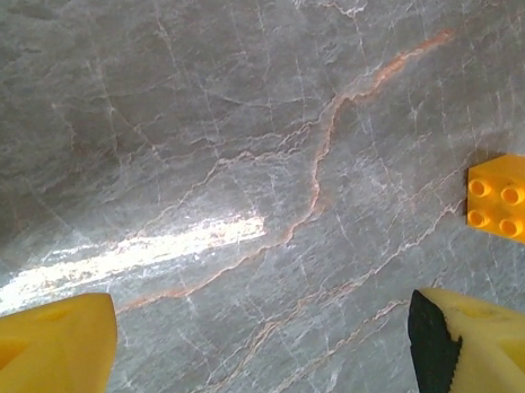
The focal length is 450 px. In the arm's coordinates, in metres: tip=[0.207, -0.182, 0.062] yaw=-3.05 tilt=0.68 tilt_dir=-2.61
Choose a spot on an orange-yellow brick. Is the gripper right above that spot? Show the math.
Orange-yellow brick: at (516, 198)
Spot straight below the gripper: (160, 238)
Gap right in the picture ~ 0.163 m
Gap up in the picture ~ -0.012 m (as if seen from straight overhead; perspective puts the point's pixel above the landing spot)
Picture right, in the arm's axes = (cos(yaw), sin(yaw)) = (cos(-3.05), sin(-3.05)) = (-0.996, -0.091)
Picture up, in the arm's axes = (-sin(yaw), cos(yaw)) = (0.091, -0.996)
Move = gap right * picture right + gap up * picture up = 0.163 * (-0.996, -0.091) + (-0.012) * (0.091, -0.996) = (-0.163, -0.003) m
New position = tip + move = (0.207, -0.182) + (-0.163, -0.003) = (0.044, -0.185) m
Distance to move = sqrt((-0.163)**2 + (-0.003)**2) = 0.163 m
Lined up (within 0.02 m)? 0.163 >= 0.02, so no
